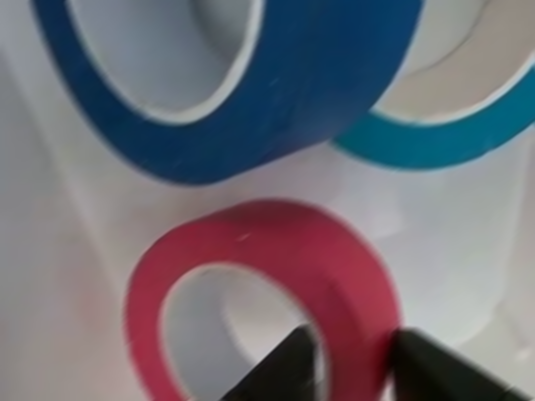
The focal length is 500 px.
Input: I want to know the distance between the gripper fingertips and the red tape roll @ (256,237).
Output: 3.1 centimeters
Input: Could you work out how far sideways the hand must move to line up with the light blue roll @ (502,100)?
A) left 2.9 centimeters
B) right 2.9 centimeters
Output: B) right 2.9 centimeters
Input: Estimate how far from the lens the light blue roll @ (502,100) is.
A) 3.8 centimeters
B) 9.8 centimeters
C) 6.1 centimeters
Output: B) 9.8 centimeters
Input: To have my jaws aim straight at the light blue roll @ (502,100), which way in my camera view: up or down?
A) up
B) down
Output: A) up
